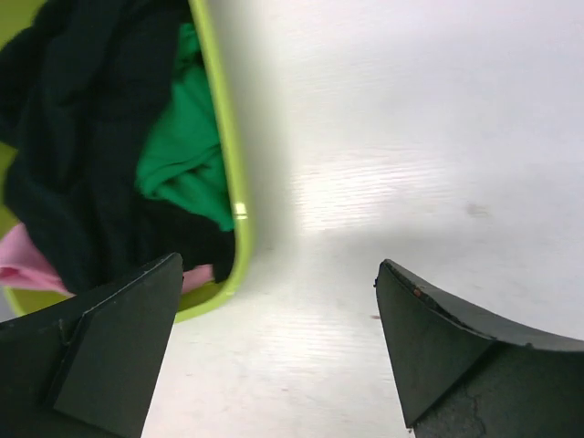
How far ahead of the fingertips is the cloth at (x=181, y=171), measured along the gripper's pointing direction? approx. 12.9cm
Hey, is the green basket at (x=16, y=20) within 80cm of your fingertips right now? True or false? true
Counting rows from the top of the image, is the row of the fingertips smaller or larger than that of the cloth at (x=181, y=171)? larger
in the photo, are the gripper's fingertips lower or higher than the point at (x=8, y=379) higher
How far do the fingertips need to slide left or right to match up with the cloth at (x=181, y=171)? left: 8.3cm
